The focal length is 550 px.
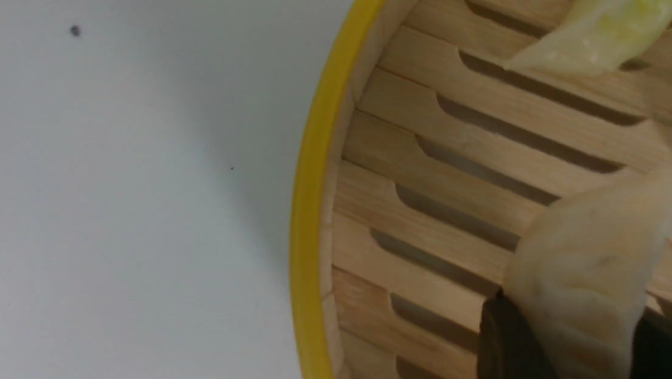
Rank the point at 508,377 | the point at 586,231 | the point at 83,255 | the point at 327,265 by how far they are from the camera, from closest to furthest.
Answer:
the point at 508,377 < the point at 586,231 < the point at 327,265 < the point at 83,255

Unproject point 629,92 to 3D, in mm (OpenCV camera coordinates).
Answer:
(78, -26, 147)

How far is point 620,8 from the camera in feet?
0.49

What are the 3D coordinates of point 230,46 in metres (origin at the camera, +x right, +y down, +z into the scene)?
(-0.037, -0.050, 0.194)

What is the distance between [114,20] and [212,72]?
0.04m

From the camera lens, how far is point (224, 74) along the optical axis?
0.635 ft

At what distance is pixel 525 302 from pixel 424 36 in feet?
0.27

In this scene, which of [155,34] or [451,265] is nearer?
[451,265]

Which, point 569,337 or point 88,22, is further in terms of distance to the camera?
point 88,22

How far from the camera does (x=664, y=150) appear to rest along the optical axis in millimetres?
144

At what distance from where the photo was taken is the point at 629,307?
0.324 ft

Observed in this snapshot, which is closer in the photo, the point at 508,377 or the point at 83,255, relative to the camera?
the point at 508,377

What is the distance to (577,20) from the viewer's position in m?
0.15

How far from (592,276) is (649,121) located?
64 mm

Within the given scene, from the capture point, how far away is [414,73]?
15.5 centimetres

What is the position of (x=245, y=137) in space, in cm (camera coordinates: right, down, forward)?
(-3.1, -1.8, 19.0)

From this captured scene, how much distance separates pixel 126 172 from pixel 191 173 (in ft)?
0.08

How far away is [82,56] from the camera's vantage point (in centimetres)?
20.2

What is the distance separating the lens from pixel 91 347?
7.38 inches

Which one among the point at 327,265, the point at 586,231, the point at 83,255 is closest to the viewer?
the point at 586,231

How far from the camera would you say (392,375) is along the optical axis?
0.473 feet

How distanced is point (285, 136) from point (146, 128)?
0.05m
